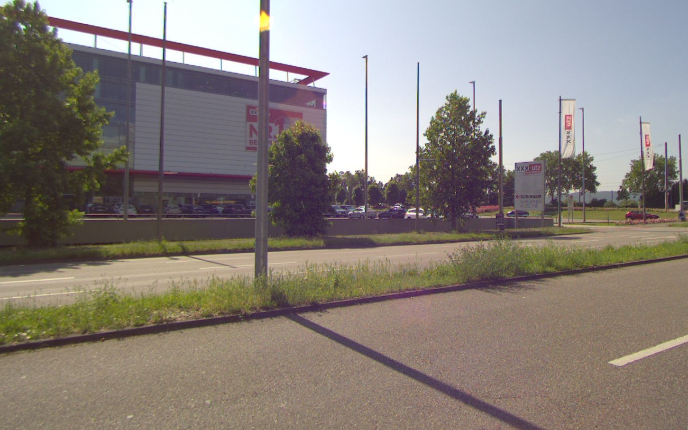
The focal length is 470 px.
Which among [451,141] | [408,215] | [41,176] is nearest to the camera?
[41,176]

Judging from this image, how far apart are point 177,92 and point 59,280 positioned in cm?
7647

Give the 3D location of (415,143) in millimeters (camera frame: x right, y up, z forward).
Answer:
(4930, 4723, 31702)

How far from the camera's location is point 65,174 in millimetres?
22056

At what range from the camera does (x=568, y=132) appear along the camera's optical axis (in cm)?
4010

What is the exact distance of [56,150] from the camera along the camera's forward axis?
69.7ft

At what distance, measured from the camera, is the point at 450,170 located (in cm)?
3311

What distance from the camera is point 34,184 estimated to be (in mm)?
21819

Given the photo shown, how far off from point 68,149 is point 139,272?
42.2 ft

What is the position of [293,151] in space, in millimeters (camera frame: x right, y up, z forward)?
(-2818, 3479, 26727)

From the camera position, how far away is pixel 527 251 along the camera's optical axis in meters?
10.3

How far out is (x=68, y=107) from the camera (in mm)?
19658

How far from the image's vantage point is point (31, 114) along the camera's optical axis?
20.1 metres

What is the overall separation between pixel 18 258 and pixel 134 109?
221 feet

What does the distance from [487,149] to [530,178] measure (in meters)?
10.2

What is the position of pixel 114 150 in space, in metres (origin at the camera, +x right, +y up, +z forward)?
(-11.63, 3.15, 24.53)

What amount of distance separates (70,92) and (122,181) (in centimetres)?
824

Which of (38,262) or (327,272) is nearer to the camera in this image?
(327,272)

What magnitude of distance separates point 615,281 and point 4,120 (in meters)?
23.9

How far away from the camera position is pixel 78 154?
78.9ft

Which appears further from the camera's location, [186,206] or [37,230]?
[186,206]

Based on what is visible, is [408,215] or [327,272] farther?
[408,215]

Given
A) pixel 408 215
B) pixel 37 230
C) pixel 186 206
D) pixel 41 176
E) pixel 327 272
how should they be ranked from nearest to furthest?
pixel 327 272, pixel 41 176, pixel 37 230, pixel 408 215, pixel 186 206
